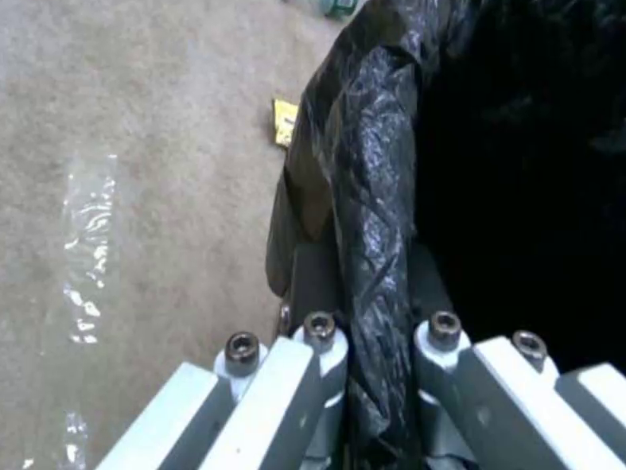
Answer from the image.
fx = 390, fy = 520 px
**Question:** Of point 267,377 and the crinkled black plastic bag @ 369,213, which is a longer way from the camera? Reply in plain English.
**Answer:** In this photo, of point 267,377 and the crinkled black plastic bag @ 369,213, the more distant one is the crinkled black plastic bag @ 369,213.

**Question:** Say the depth of point 91,254. Reply in plain English.
**Answer:** Looking through the camera, point 91,254 is about 39 centimeters away.

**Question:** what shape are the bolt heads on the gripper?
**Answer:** round

**Question:** Which is more close to camera, point 374,399 or point 68,217? Reply in plain English.
**Answer:** In this photo, of point 374,399 and point 68,217, the one closer to the camera is point 374,399.

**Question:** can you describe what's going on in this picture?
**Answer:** a gripper has its jaws on either side of the edge of a black plastic bag, which opens into a dark space on the right. the floor on the left is a dull beige-grey, with shiny clear strips, a small yellow item and a bit of something green on it.

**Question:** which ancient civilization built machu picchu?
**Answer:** the inca built machu picchu in the 15th century.

**Question:** Estimate the distance between the camera and point 2,298. Reply in plain English.
**Answer:** Point 2,298 sits 34 centimeters from the camera.

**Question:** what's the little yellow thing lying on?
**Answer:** the floor

